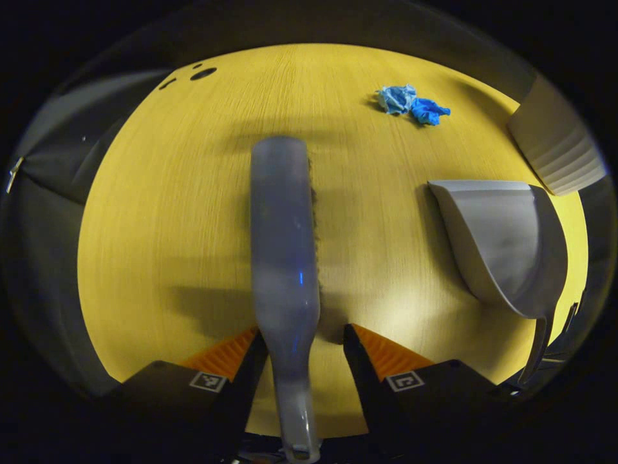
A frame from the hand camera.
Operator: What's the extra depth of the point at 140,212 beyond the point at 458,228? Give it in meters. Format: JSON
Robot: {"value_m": 0.034}
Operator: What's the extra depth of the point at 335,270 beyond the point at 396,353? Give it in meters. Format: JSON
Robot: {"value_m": 0.065}
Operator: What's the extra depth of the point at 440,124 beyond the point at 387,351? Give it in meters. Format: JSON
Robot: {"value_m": 0.091}
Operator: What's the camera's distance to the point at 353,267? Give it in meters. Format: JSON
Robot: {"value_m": 0.155}
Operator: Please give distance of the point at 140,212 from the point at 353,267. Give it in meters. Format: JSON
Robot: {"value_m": 0.228}
